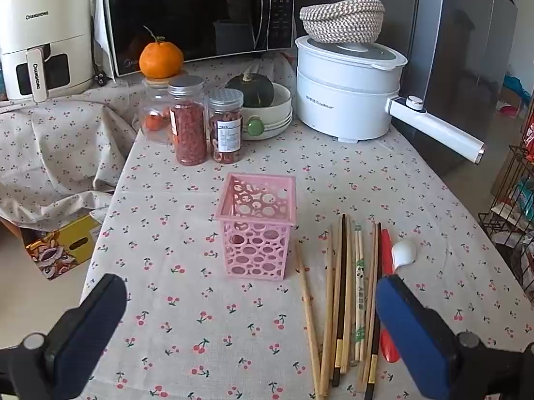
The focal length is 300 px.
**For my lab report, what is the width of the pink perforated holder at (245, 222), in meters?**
approx. 0.068 meters

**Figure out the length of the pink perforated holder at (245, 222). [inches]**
approx. 4.7 inches

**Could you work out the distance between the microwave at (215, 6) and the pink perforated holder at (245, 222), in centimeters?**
approx. 53.3 centimeters

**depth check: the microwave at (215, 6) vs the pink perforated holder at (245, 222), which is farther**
the microwave

